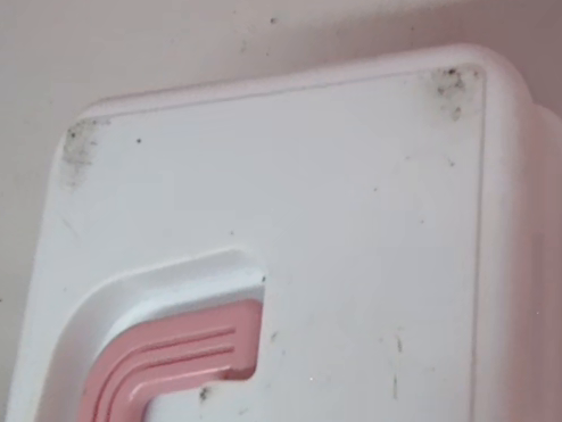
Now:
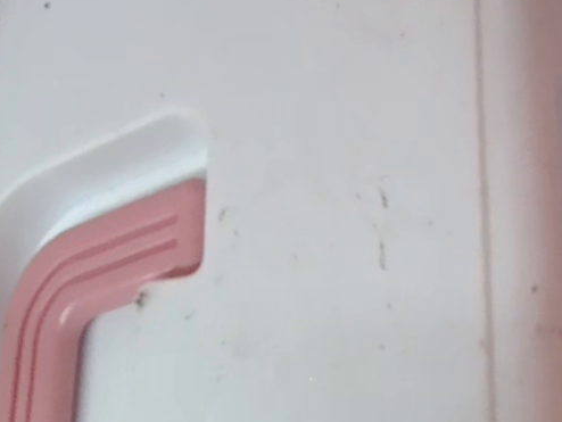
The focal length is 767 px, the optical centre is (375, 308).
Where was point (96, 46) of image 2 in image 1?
[188, 183]
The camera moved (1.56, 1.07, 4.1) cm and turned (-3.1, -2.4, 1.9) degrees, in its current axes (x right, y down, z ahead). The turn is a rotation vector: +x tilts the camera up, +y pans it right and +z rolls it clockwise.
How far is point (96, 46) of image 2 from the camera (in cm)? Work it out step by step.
In image 1: (188, 183)
Lens distortion: small, but non-square pixels can throw off triangulation
Estimated depth ≈ 15.4 cm
